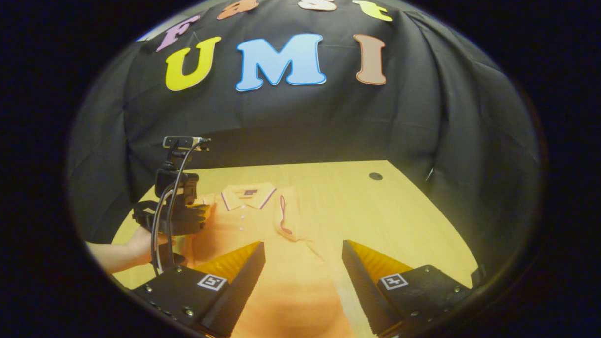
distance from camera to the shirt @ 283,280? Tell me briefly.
The shirt @ 283,280 has a depth from the camera of 219 mm.
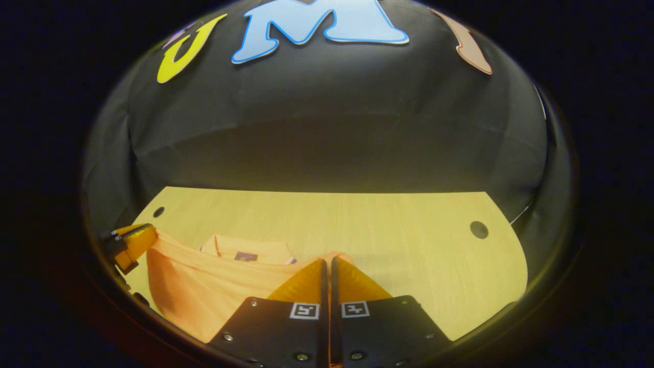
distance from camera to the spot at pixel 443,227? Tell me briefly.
The spot at pixel 443,227 has a depth from the camera of 244 mm.
